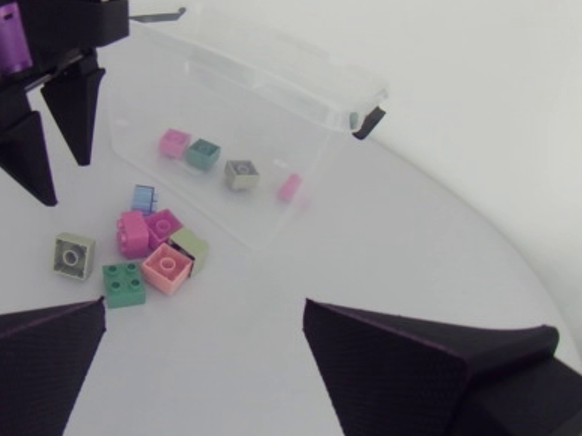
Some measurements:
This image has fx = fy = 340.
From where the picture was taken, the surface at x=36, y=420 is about 49 mm away.
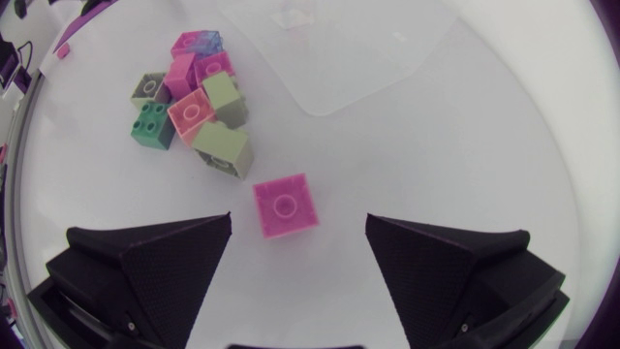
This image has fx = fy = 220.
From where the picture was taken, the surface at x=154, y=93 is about 154 mm away.
